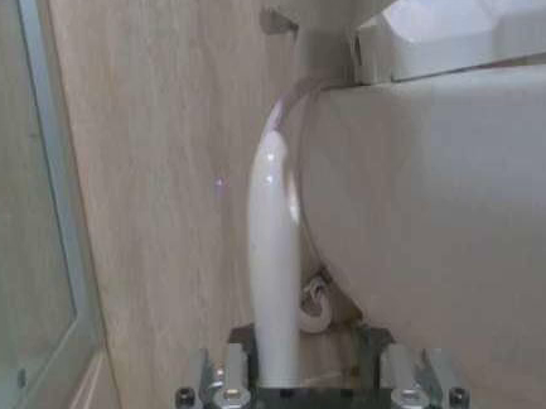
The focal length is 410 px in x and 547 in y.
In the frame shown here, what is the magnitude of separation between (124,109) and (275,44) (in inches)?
10.44

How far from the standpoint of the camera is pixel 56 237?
25.48 inches

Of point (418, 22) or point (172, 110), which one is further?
point (172, 110)

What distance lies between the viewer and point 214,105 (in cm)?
71.1

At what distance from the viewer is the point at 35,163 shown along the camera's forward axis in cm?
63.3

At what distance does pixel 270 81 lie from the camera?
0.72m

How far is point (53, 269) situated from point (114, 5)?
12.94 inches

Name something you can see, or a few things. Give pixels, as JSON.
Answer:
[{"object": "toilet brush", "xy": [275, 270]}]

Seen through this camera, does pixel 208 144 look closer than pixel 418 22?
No

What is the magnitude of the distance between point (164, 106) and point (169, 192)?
4.26 inches

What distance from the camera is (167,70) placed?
0.70 metres

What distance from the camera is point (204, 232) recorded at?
71.8 centimetres

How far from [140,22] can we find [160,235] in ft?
0.88

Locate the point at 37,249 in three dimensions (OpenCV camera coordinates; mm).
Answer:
(-335, 48, 602)

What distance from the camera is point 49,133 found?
658 millimetres

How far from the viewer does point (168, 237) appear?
0.71 metres

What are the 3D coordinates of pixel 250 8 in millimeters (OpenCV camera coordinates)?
(-38, -250, 708)
